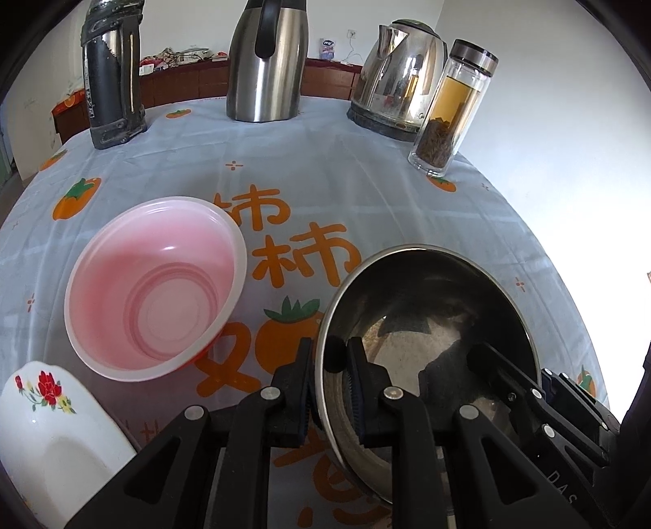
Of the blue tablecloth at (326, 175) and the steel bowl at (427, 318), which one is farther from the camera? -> The blue tablecloth.
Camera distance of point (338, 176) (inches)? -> 10.5 inches.
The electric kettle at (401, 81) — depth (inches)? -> 12.7 inches.
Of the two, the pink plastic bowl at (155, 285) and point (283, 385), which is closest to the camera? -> Point (283, 385).
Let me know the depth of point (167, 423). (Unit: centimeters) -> 10.4 centimeters.
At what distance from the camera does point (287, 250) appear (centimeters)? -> 19.2 centimeters.
